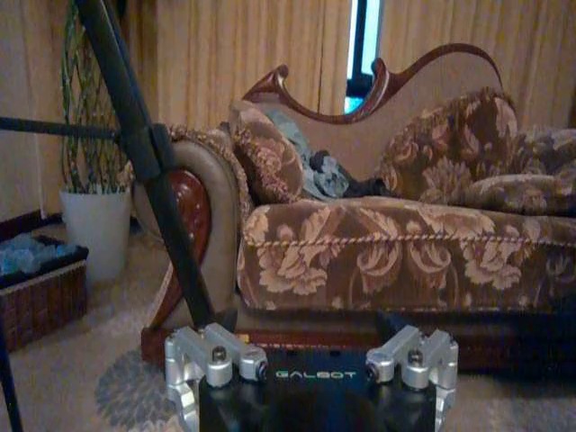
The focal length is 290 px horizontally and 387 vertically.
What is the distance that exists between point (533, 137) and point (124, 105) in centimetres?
187.9

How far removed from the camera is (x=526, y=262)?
0.89 metres

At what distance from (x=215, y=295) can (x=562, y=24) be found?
319.8 centimetres

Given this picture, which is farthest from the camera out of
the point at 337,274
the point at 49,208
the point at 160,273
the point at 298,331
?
the point at 49,208

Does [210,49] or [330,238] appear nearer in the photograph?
[330,238]

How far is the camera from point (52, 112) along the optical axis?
1960mm

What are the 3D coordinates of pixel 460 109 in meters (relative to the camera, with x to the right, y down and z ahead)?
(0.879, -0.432, 1.520)

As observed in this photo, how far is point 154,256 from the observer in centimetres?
167.6

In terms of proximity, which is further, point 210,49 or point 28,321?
point 210,49

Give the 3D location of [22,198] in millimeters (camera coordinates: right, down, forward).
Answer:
(-1602, -95, 1730)

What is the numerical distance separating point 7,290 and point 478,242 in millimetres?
1484

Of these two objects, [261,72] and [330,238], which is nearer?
[330,238]

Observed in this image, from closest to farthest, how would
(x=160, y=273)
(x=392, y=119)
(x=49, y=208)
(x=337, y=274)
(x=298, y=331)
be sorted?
(x=337, y=274) → (x=298, y=331) → (x=160, y=273) → (x=392, y=119) → (x=49, y=208)

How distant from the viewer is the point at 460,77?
69.81 inches

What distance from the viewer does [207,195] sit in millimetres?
832

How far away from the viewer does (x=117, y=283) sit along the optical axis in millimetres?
1413

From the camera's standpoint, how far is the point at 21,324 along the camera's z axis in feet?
3.26

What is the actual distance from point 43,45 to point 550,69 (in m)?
3.80

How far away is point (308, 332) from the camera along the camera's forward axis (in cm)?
93.8

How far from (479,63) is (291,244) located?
1.72 m

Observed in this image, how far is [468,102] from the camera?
1526 mm

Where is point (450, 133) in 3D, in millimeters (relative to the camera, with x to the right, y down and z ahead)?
(814, -332, 1496)

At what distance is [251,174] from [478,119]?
1.27 meters
